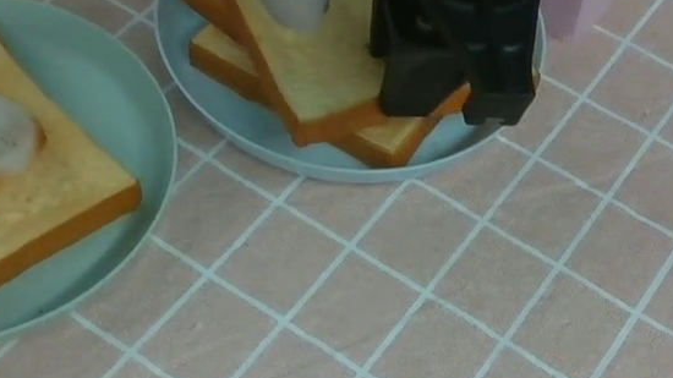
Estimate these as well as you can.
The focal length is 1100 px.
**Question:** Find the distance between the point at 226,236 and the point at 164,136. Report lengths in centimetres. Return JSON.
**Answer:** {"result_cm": 5.2}

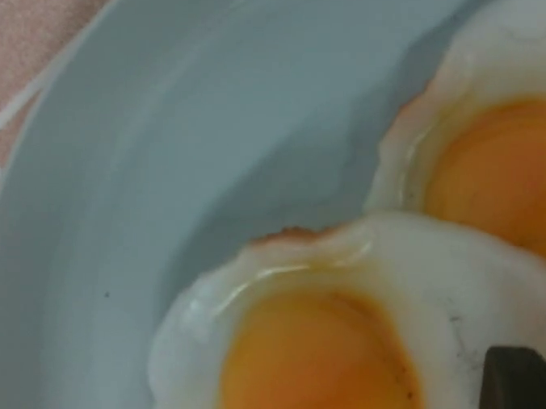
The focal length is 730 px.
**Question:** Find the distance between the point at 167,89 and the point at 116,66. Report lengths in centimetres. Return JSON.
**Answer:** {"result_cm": 1.1}

